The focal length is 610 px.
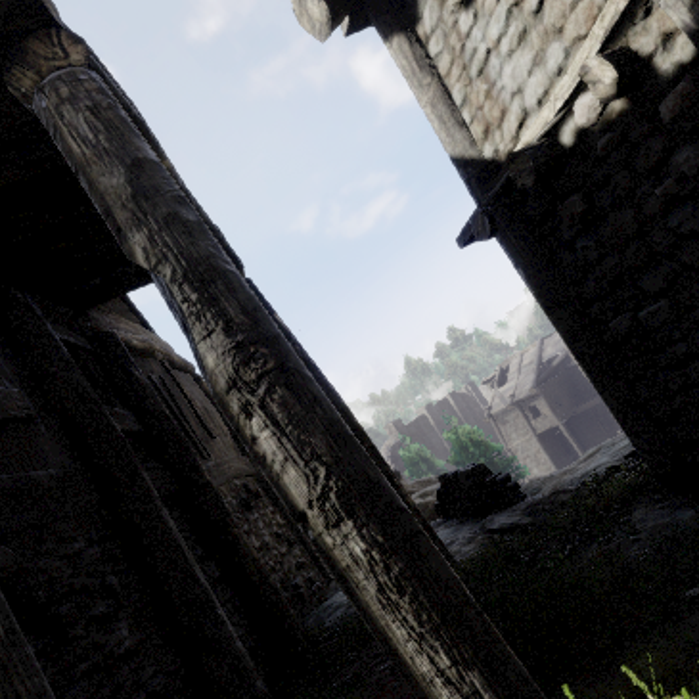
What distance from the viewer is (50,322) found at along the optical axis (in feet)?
21.6

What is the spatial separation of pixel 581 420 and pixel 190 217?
5117 centimetres

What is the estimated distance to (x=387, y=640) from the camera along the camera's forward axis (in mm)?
2640

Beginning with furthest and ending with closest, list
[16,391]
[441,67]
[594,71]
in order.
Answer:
[441,67] > [16,391] > [594,71]

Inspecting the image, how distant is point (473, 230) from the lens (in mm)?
6182

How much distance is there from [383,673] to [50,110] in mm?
4681

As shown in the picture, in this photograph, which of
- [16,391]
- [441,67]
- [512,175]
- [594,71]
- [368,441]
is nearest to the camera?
[594,71]

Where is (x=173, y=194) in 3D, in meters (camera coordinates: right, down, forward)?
(-0.94, -0.82, 3.15)

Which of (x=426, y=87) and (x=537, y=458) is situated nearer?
(x=426, y=87)

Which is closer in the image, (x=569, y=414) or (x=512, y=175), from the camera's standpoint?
(x=512, y=175)

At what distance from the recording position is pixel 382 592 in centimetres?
260

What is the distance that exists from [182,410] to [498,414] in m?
42.4

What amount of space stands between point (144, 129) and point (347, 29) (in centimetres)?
373

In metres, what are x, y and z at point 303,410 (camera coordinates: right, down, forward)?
(-0.22, 0.27, 2.76)

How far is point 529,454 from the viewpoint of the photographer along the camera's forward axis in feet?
159

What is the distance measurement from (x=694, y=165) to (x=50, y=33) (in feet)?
13.6

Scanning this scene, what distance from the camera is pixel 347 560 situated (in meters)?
2.64

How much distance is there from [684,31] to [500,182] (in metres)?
2.07

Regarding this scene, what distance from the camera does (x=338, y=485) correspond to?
267 cm

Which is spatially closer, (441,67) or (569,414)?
(441,67)

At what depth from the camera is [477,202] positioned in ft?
20.3

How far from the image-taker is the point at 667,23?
3.90 metres

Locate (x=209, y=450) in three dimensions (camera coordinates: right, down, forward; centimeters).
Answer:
(-234, 167, 995)
